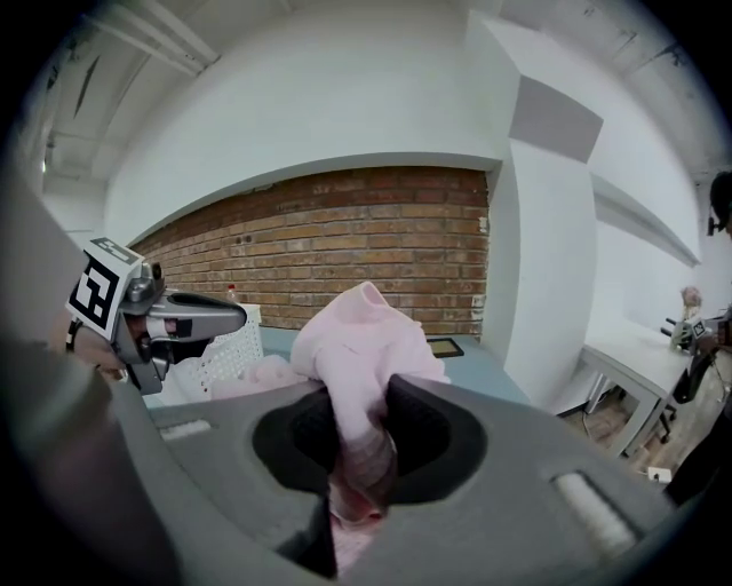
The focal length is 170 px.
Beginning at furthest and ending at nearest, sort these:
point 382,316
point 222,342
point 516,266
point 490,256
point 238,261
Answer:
point 238,261
point 490,256
point 516,266
point 222,342
point 382,316

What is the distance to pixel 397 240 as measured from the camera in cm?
64.9

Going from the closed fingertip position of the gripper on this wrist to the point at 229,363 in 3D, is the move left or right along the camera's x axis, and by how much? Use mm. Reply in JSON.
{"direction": "left", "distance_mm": 283}

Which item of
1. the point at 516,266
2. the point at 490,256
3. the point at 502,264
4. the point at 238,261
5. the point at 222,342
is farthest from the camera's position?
the point at 238,261

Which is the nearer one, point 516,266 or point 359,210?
point 516,266

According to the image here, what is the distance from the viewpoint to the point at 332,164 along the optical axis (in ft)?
1.745

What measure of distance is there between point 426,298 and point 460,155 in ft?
1.743

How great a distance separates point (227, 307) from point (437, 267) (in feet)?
2.127

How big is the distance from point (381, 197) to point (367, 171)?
12.6 centimetres

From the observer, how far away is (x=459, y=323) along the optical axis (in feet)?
2.201

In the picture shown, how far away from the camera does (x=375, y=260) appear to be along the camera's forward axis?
0.672m

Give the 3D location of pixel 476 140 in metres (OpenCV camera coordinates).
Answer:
(0.352, -0.497, 0.423)

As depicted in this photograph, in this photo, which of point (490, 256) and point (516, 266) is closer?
point (516, 266)

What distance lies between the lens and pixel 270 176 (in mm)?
561

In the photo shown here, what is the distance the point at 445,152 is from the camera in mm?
448

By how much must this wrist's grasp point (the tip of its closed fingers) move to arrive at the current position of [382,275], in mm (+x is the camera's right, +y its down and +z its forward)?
(50, -103, 572)

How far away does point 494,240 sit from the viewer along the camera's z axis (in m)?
0.562

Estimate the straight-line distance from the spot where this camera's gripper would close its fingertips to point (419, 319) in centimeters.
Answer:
62.2

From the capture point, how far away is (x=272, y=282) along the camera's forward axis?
74.2 cm

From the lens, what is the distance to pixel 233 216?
71.3 centimetres

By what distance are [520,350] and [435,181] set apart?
0.691 m

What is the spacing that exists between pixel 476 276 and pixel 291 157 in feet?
2.743

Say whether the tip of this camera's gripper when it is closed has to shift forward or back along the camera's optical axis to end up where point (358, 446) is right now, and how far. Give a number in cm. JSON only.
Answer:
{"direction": "back", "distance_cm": 2.6}

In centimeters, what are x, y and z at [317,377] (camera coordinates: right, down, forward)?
(-3.3, 5.5, 9.7)

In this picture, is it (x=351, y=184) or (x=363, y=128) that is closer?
(x=363, y=128)

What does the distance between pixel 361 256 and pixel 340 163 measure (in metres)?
0.358

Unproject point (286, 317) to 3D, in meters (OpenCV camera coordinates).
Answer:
(-0.403, 0.141, 0.764)
